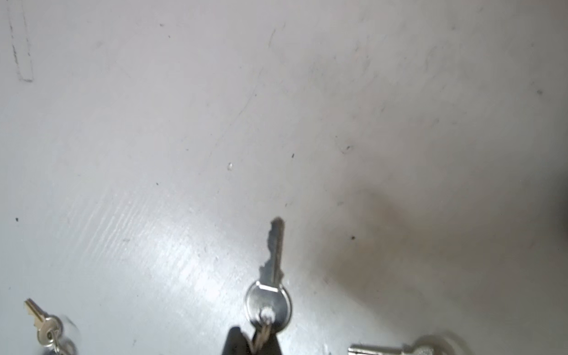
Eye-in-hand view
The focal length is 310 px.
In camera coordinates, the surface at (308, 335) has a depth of 14 centimetres.
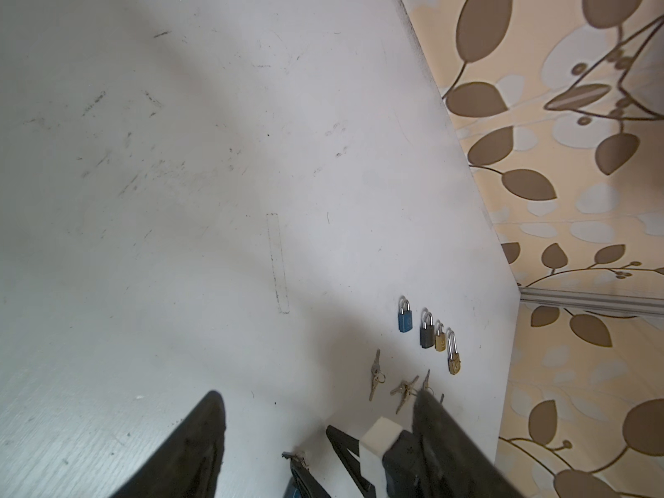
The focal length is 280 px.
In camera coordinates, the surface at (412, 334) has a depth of 43 centimetres.
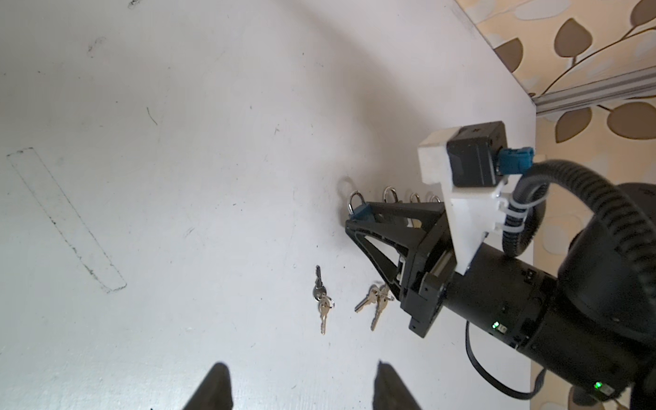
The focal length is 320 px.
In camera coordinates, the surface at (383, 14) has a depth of 38 centimetres.
